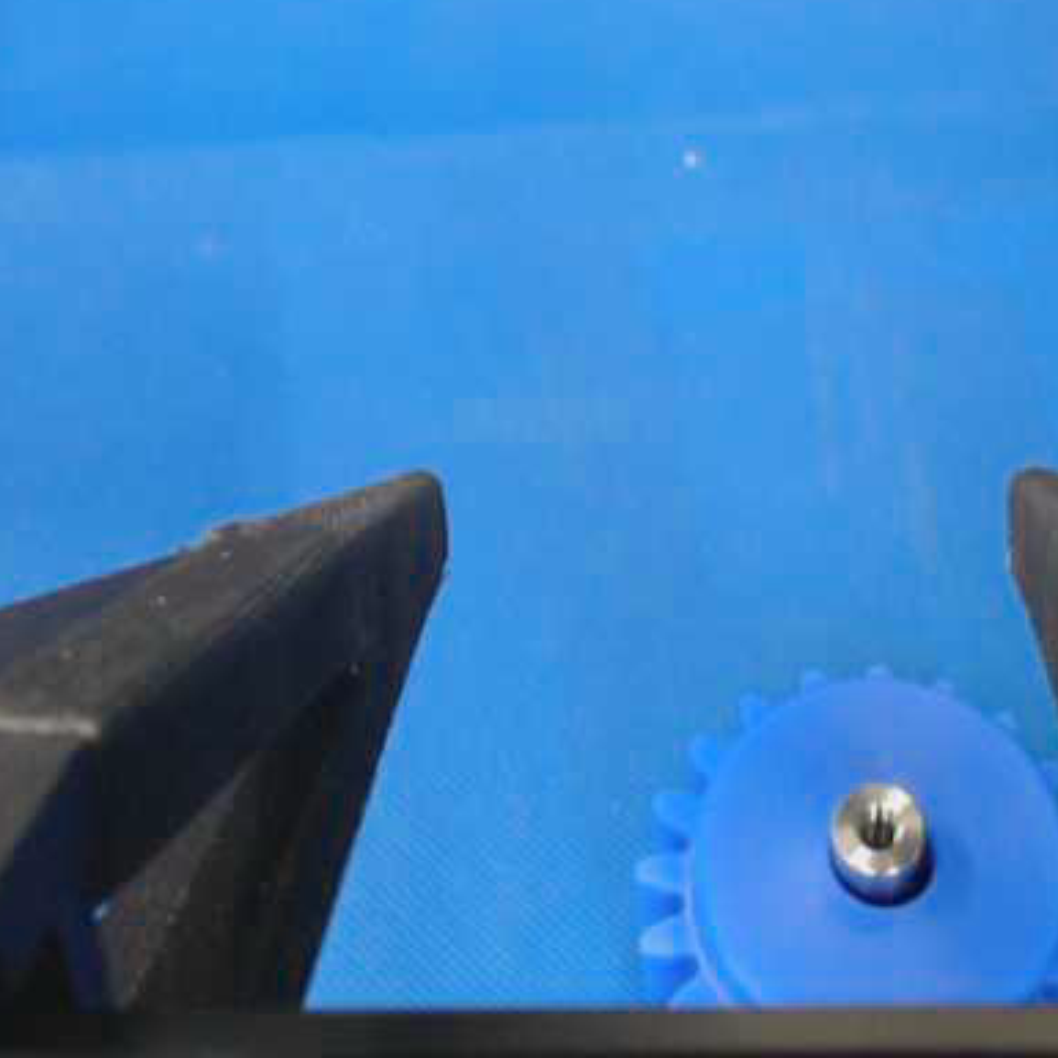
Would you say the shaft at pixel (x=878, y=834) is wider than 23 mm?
No
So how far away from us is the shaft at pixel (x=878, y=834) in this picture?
222 mm or so.
